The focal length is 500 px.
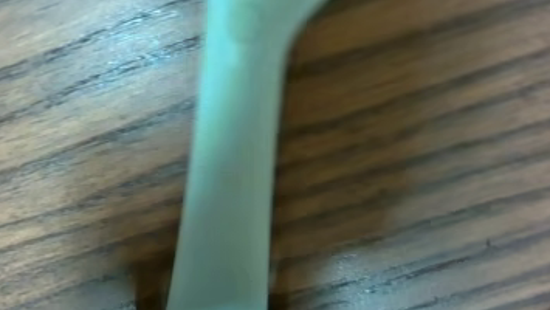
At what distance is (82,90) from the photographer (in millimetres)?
78

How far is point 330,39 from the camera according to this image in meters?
0.08

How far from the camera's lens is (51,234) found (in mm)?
86

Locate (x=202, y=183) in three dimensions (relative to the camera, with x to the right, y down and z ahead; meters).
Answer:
(-0.012, 0.005, 0.082)

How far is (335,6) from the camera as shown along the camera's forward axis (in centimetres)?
7.7

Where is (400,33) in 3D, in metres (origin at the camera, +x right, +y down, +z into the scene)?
(0.018, -0.018, 0.079)

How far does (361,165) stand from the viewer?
0.280 feet

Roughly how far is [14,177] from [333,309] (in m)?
0.06

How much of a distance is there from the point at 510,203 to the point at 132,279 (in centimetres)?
6.7

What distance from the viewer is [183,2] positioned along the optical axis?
75mm

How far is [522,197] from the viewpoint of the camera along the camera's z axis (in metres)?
0.09

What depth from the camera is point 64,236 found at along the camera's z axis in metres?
0.09

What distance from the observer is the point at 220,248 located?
85 mm

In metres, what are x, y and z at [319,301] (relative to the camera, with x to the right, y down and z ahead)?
(0.008, 0.027, 0.094)

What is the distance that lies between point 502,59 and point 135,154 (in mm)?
59

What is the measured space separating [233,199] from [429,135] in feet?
0.11

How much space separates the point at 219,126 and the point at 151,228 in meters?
0.02

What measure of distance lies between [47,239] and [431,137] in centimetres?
6.8
